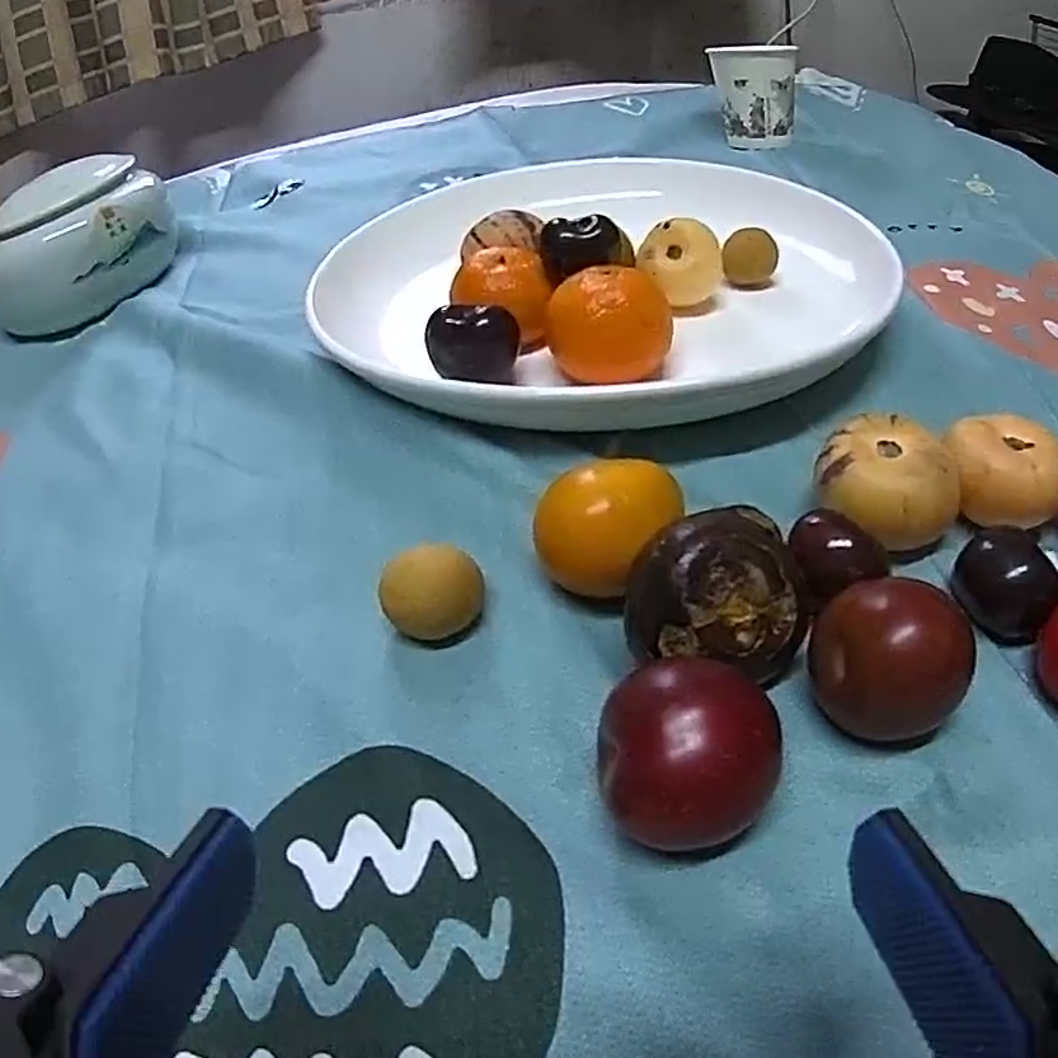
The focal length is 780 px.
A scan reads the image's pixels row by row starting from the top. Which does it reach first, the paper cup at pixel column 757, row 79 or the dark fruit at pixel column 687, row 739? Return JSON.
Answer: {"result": "the paper cup"}
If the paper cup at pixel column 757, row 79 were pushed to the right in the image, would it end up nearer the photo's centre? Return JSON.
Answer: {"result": "no"}
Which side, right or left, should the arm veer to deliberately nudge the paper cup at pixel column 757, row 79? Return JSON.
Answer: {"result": "right"}
